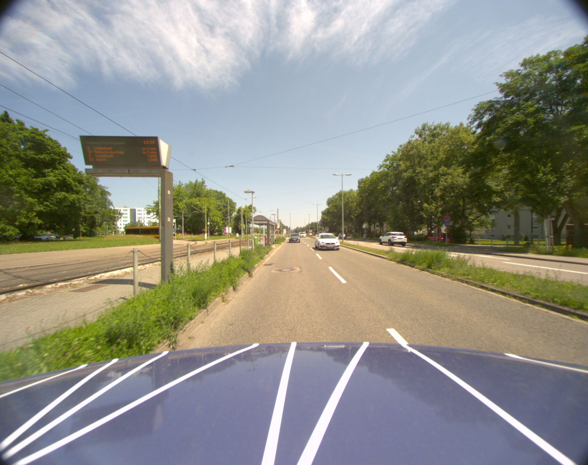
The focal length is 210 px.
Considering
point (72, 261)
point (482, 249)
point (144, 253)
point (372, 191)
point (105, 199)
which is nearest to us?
point (72, 261)

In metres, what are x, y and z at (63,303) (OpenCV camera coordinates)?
(-4.56, 1.41, 4.22)

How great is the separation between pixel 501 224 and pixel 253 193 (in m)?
65.5

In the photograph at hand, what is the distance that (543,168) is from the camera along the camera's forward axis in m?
14.5

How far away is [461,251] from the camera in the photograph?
18284 millimetres

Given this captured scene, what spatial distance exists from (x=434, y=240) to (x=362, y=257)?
18.3 meters

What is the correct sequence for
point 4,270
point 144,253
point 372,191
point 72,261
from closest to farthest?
point 4,270 → point 72,261 → point 144,253 → point 372,191

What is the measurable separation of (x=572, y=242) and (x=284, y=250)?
2349 cm

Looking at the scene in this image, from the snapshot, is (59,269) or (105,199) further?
(105,199)

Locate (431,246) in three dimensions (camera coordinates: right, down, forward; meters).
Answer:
(15.51, 1.54, 23.98)

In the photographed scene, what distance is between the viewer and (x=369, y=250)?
52.2 feet

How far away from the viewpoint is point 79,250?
1654 centimetres

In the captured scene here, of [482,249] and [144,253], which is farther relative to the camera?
[482,249]

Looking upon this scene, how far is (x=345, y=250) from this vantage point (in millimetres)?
17704

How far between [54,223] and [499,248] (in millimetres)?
65739

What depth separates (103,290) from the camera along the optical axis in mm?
5215

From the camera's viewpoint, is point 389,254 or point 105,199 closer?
point 389,254

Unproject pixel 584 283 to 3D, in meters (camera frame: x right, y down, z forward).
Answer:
(8.66, 1.52, 6.32)

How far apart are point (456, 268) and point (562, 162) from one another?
15378 mm

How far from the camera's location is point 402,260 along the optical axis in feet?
32.3

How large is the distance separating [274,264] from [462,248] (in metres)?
20.1

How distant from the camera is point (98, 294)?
4.85 m

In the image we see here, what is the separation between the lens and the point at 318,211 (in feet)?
176
